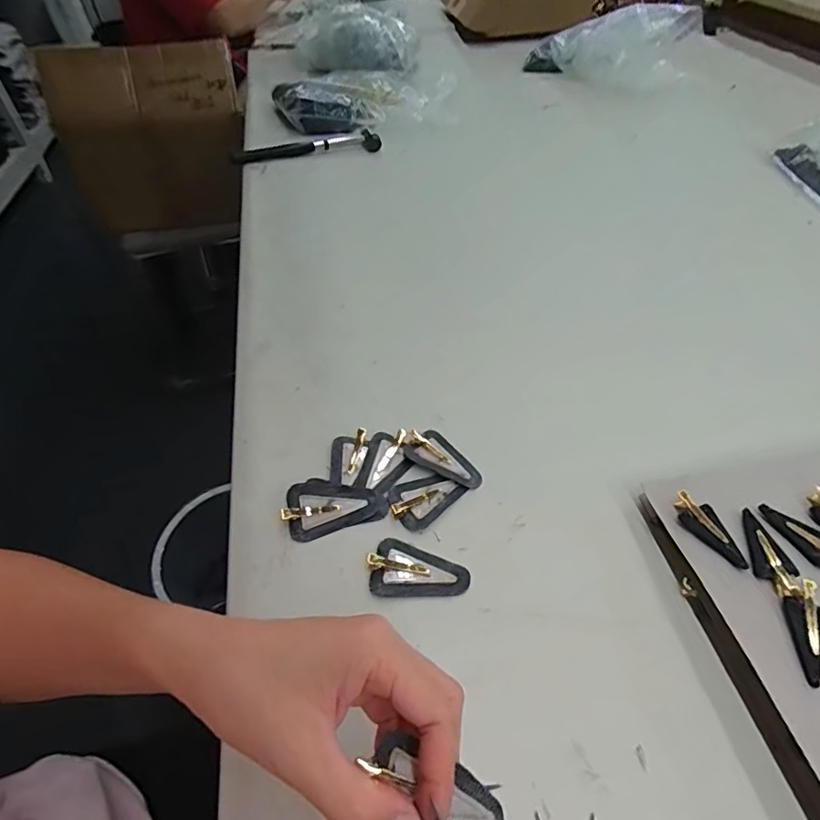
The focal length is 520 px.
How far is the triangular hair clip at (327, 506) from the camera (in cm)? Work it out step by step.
Opposite edges: (287, 528), (383, 496)
True size ≈ 7.7 cm
Size in pixels = sqrt((383 - 287)^2 + (528 - 496)^2) = 101 px
Depth = focal length * true size / size in pixels = 520 * 7.7 / 101 = 39.6 cm
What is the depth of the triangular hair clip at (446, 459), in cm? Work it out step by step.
Opposite edges: (403, 439), (482, 479)
True size ≈ 7.2 cm
Size in pixels = sqrt((482 - 403)^2 + (479 - 439)^2) = 89 px
Depth = focal length * true size / size in pixels = 520 * 7.2 / 89 = 42.1 cm
